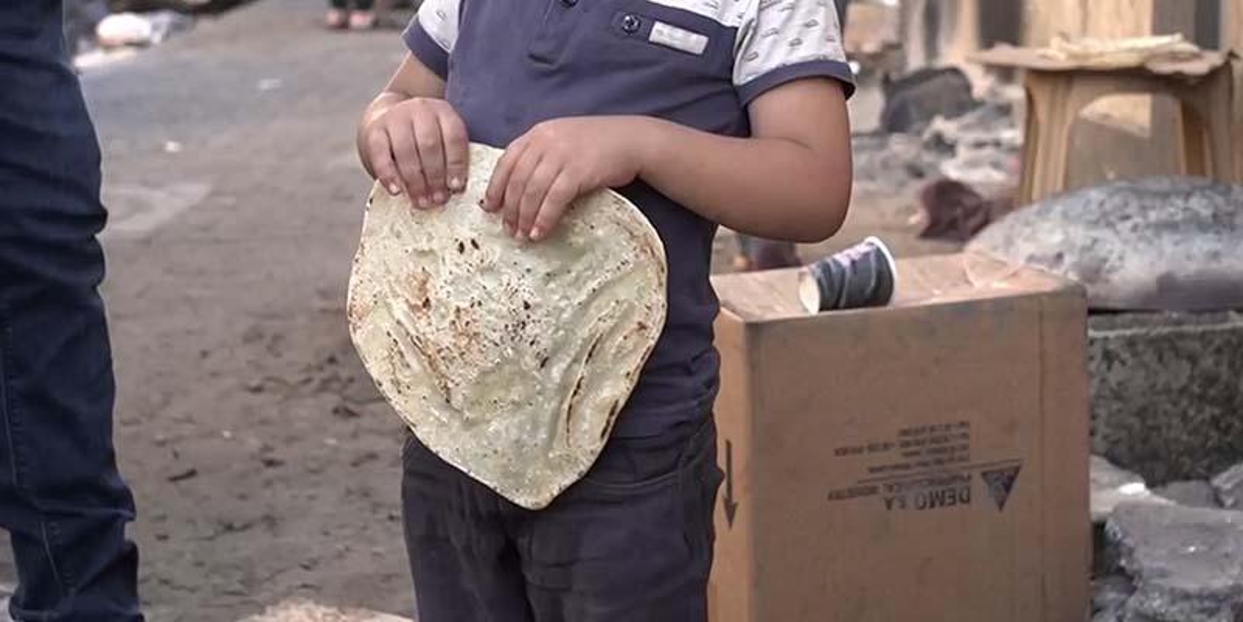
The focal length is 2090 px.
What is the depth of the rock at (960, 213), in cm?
721.1
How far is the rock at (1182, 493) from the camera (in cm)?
395.5
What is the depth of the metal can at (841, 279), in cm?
334.4
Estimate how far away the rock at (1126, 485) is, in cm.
382.6
